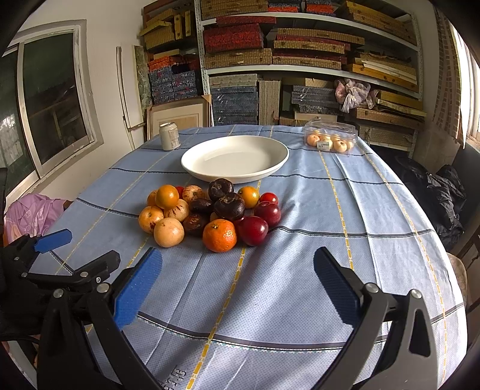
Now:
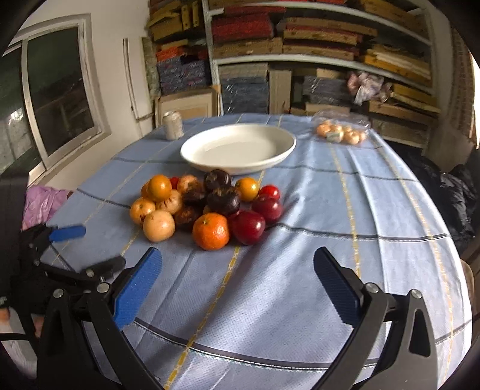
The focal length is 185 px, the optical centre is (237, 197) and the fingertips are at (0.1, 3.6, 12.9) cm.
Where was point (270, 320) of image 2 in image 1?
[279, 309]
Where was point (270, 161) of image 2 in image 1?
[267, 171]
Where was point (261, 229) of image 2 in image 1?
[265, 231]
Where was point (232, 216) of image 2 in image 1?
[238, 221]
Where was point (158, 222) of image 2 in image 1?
[169, 229]
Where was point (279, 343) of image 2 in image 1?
[290, 328]
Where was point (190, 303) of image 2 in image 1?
[206, 300]
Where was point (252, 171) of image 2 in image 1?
[250, 180]
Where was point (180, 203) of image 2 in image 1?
[187, 211]
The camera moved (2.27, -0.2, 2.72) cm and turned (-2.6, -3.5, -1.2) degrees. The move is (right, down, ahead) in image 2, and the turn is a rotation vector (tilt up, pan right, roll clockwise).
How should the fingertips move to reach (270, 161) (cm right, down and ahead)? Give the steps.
In image 1: (267, 171)
Lens distortion: small
With the camera's turn undone = (267, 171) rotated by (2.6, 3.5, 1.2) degrees = (280, 163)
Disparity in x = 280 - 270 = 10 px
Pixels from centre = 280 - 237 = 43 px
Depth = (focal length · move right - pixels from centre · move ahead) / disparity = (185 · 2.27 - 43 · 2.72) / 10 = (419.95 - 116.96) / 10 = 302.99 / 10 = 30.3 cm
Right of the camera ≈ 5.6 cm
Down from the camera ≈ -6.0 cm
Offset = (right, down, depth) - fingertips = (5.6, -6.0, 30.3) - (0.1, 3.6, 12.9) = (5.5, -9.6, 17.4) cm
Would the fingertips close on that exact spot? no
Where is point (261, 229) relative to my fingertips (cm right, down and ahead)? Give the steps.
In image 1: (265, 231)
Lens distortion: small
With the camera's turn undone = (265, 231) rotated by (2.6, 3.5, 1.2) degrees = (276, 223)
Disparity in x = 276 - 261 = 15 px
Pixels from centre = 276 - 237 = 39 px
Depth = (focal length · move right - pixels from centre · move ahead) / disparity = (185 · 2.27 - 39 · 2.72) / 15 = (419.95 - 106.08) / 15 = 313.87 / 15 = 20.9 cm
Right of the camera = (x - centre x) · depth / focal length = (261 - 237) · 20.9 / 185 = 2.7 cm
Down from the camera = (y - centre y) · depth / focal length = (229 - 197) · 20.9 / 185 = 3.6 cm
Offset = (right, down, depth) - fingertips = (2.7, 3.6, 20.9) - (0.1, 3.6, 12.9) = (2.6, 0.0, 8.0) cm
Would the fingertips close on that exact spot? no
